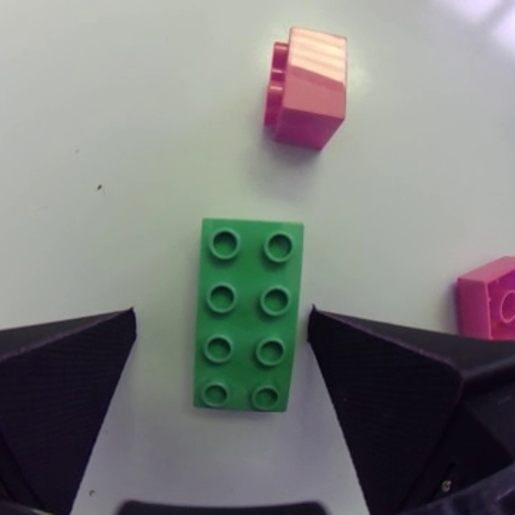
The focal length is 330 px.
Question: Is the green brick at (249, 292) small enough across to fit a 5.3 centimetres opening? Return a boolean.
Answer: true

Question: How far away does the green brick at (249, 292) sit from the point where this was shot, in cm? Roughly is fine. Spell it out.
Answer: nine centimetres

